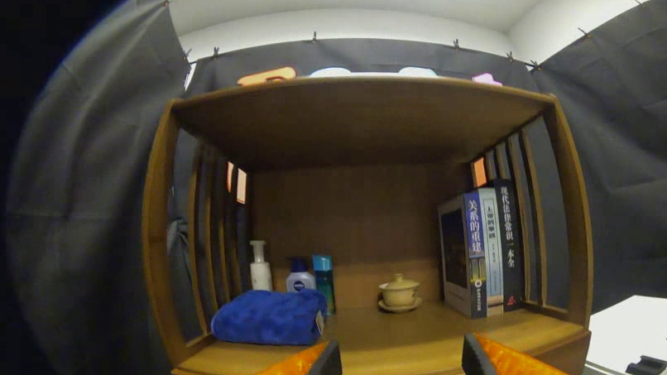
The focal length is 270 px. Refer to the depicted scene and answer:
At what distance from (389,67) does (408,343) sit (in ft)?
4.378

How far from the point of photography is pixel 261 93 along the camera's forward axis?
12.97 inches

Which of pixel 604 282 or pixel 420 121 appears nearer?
pixel 420 121

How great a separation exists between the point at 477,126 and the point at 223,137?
43.5 centimetres

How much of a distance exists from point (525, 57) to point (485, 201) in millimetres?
1916

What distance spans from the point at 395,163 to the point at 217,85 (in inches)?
45.87

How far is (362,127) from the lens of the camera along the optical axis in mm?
447

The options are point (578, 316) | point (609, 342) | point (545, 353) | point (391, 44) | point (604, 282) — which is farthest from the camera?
point (391, 44)

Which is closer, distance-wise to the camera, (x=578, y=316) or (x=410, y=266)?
(x=578, y=316)

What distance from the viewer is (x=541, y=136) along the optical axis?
1034mm

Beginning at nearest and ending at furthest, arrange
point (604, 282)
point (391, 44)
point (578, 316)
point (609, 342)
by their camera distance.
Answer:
point (578, 316)
point (609, 342)
point (604, 282)
point (391, 44)

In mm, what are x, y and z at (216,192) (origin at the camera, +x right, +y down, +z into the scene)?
(-224, 1, 483)

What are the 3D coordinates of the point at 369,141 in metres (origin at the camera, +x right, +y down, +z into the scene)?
(0.065, -0.102, 0.508)

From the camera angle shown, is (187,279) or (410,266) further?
(187,279)

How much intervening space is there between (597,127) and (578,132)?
0.127 m

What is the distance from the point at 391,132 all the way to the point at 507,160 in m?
0.229

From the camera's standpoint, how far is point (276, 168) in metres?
0.646

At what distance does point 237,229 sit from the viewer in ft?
1.828

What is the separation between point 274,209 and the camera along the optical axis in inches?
25.50

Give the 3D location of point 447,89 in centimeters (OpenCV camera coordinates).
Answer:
(13.8, -15.5, 31.6)

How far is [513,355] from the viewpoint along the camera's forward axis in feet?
0.261

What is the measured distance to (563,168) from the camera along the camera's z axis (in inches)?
10.95

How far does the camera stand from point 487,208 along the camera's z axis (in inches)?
16.07
